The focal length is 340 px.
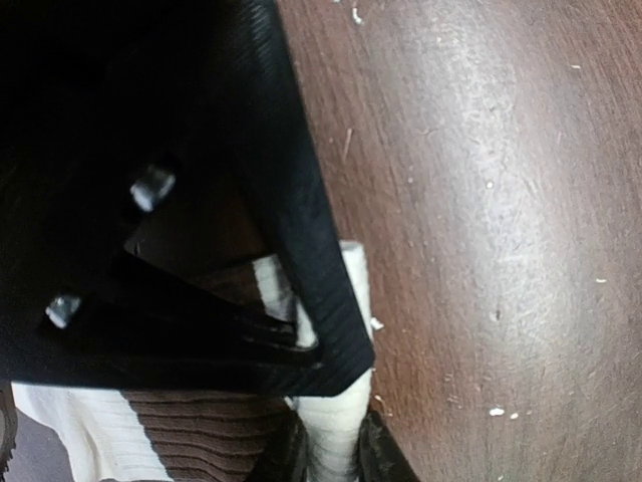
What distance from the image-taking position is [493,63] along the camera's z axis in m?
0.076

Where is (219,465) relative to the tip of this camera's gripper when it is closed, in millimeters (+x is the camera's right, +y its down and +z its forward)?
(-41, 24, 7)

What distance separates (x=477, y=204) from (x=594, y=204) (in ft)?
0.127

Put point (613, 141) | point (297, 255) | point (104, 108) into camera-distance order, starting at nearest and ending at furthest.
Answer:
point (104, 108) < point (297, 255) < point (613, 141)

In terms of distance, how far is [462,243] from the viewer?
8.4 centimetres

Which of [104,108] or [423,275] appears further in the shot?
[423,275]

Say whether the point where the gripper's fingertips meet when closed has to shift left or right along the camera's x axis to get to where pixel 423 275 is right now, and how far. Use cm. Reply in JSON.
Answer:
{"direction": "right", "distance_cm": 2.4}

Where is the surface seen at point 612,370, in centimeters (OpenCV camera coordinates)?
(9.6, 4.0, 8.2)

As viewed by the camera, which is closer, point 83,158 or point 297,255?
point 83,158

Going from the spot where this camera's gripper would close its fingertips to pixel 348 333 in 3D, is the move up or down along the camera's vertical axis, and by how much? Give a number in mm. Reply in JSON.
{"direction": "up", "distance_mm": 36}

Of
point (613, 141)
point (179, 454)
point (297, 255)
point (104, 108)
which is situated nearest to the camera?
point (104, 108)

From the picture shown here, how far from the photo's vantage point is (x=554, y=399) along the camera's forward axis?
0.086 metres

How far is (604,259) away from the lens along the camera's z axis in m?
0.079

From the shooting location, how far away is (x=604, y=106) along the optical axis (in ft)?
0.238

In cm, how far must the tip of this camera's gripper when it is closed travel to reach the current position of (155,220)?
8.3

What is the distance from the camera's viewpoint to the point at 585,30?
2.74 inches

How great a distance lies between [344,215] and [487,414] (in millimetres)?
75

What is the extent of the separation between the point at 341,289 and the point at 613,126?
0.315 feet

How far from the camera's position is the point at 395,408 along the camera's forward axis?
92 millimetres

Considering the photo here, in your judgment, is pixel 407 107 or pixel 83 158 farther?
pixel 407 107

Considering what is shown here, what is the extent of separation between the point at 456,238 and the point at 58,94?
0.086 meters

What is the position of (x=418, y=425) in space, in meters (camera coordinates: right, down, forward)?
(0.027, 0.053, 0.092)

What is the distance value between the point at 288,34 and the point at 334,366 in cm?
8.9

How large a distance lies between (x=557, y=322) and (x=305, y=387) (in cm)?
7.4

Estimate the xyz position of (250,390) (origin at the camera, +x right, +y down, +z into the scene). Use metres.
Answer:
(-0.016, 0.028, 0.063)

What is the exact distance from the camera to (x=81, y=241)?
1.20 inches

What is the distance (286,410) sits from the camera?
9.5cm
